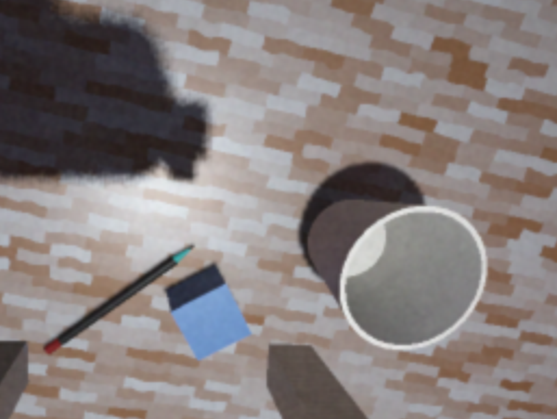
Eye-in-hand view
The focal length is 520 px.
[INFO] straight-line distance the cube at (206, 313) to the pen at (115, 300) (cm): 7.4
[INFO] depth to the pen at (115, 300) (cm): 37.1
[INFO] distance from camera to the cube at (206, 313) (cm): 35.6
